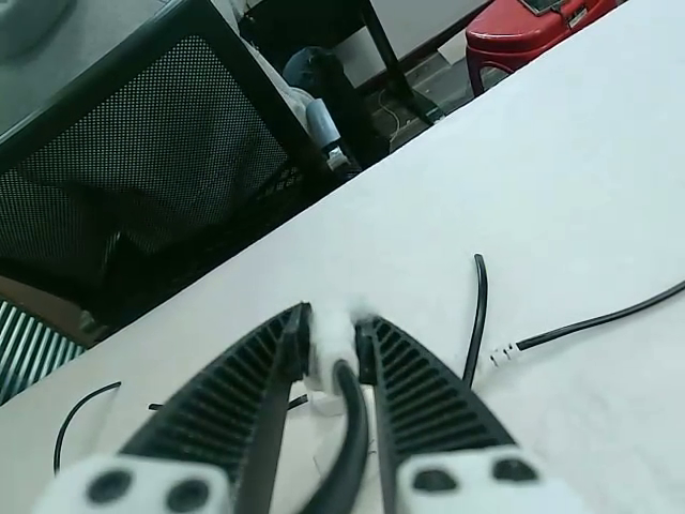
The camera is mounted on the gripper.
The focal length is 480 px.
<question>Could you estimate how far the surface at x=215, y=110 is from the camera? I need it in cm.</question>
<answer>49.2 centimetres</answer>
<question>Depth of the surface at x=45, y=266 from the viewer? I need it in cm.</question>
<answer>57.0 centimetres</answer>
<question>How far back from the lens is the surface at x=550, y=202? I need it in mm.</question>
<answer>301 millimetres</answer>
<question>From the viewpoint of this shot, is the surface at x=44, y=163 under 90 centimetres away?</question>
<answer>Yes</answer>
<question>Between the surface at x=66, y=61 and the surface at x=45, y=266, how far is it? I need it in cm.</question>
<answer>23.4 centimetres</answer>
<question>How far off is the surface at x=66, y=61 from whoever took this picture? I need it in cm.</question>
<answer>48.7 centimetres</answer>
